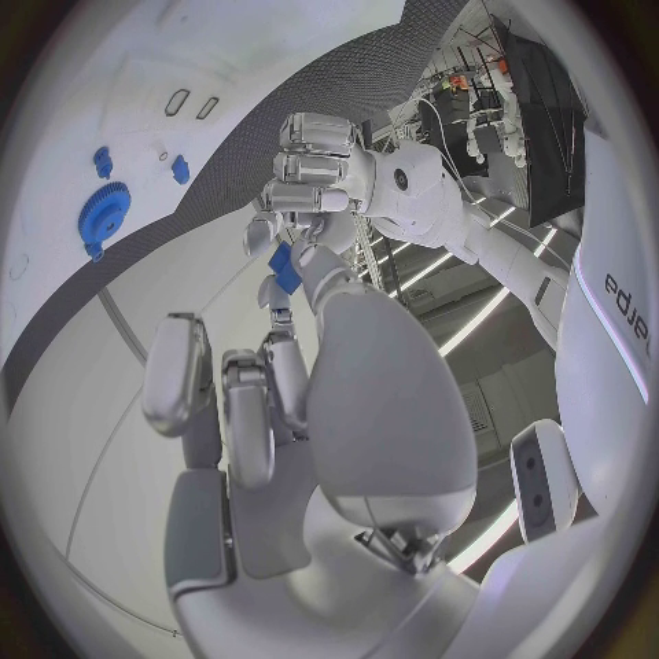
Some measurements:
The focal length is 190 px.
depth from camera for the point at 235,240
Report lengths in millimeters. approx. 1078 millimeters
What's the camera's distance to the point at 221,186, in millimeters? approx. 314 millimeters
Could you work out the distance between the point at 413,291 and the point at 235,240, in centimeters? approx. 357.4 centimeters
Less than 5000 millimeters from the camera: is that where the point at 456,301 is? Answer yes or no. yes
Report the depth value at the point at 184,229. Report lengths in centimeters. approx. 35.9 centimeters
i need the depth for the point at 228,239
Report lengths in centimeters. approx. 104.3 centimeters
